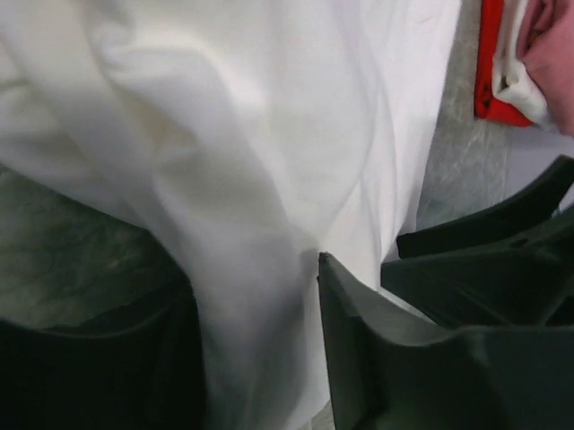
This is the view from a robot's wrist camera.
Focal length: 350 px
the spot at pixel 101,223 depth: 114 mm
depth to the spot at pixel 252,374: 132 mm
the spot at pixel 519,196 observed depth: 214 mm
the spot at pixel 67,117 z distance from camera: 90 mm
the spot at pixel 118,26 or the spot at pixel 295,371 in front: the spot at pixel 118,26
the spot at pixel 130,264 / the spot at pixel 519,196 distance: 221 mm
